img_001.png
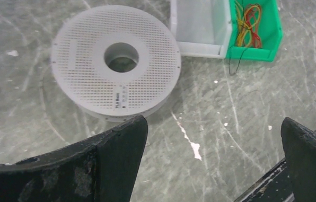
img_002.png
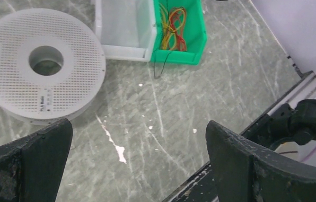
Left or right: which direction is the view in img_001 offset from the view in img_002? left
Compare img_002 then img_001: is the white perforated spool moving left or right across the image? right
